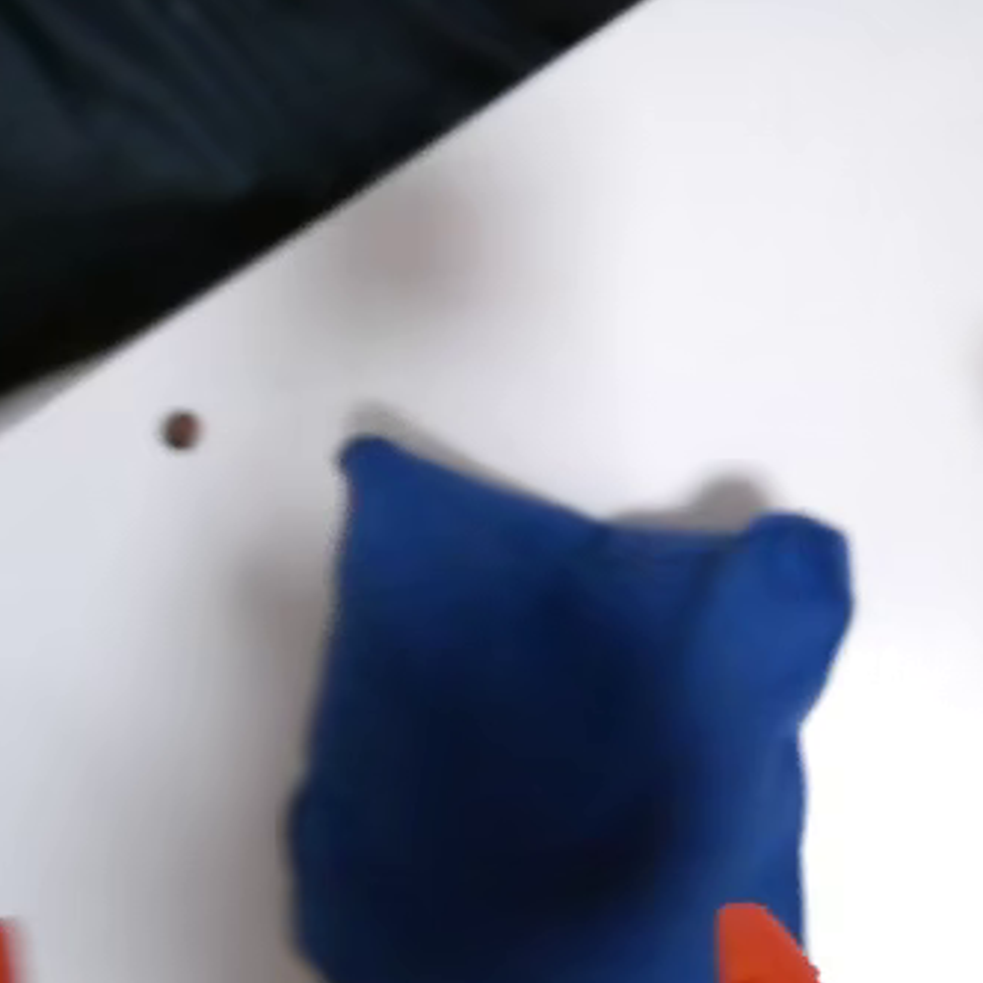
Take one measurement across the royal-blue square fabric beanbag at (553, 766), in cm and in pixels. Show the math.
Real span ~ 8.3 cm
Edge pixels: (311, 729), (802, 805)
Apparent span = sqrt((802 - 311)**2 + (805 - 729)**2) = 497 px
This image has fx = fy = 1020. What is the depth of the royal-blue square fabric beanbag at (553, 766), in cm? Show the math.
Depth = focal length * real span / apparent span = 1020 * 8.3 / 497 = 17.0 cm
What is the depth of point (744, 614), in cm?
15.8
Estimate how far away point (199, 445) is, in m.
0.204
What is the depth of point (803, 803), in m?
0.168
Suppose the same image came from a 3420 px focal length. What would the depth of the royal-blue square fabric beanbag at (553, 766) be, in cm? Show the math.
Depth = focal length * real span / apparent span = 3420 * 8.3 / 497 = 57.1 cm
